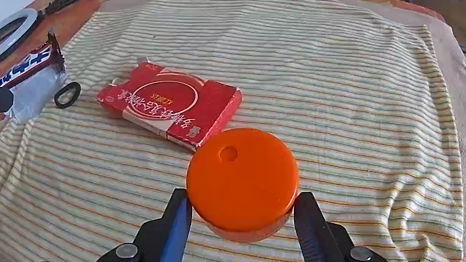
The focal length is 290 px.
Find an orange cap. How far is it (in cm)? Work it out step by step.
Location: (243, 172)
Edges: (207, 141), (282, 224)
Apparent size = √((282 - 207)² + (224 - 141)²) = 112 px
Real size ≈ 4.6 cm
Distance = focal length × real size / apparent size = 290 × 4.6 / 112 = 11.9 cm
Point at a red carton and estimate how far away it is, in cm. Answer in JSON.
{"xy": [185, 108], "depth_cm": 28.1}
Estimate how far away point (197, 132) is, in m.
0.261
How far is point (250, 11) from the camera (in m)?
0.432
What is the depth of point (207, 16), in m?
0.430
